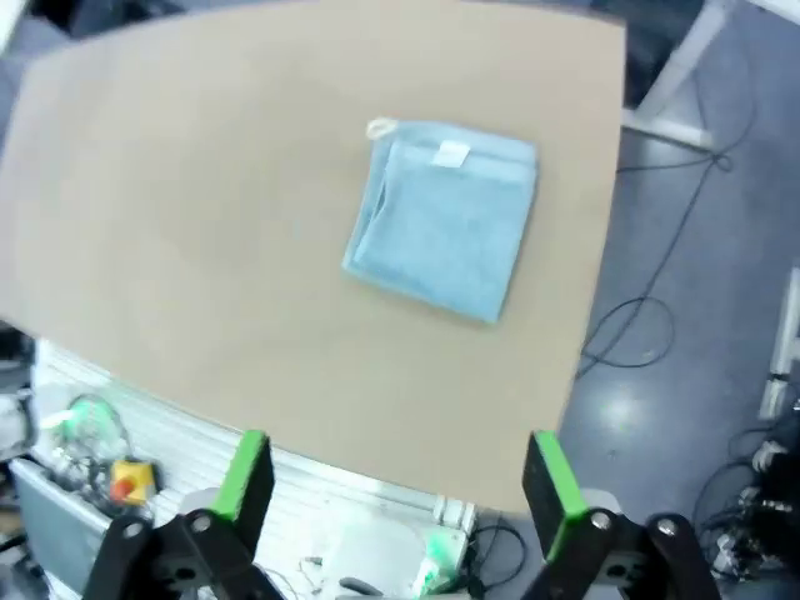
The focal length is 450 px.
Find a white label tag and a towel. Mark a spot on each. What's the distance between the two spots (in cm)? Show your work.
White label tag: pixel (451, 151), depth ≈ 46.1 cm
Towel: pixel (444, 218), depth ≈ 46.1 cm
Offset across the image ≈ 7.4 cm
Depth offset = 46.1 − 46.1 = 0.0 cm
Straight-line distance = √(offset across the image² + depth offset²) = √(7.4² + 0.0²) = 7.4 cm
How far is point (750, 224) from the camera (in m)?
1.135
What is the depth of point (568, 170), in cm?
45.2
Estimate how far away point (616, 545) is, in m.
0.093
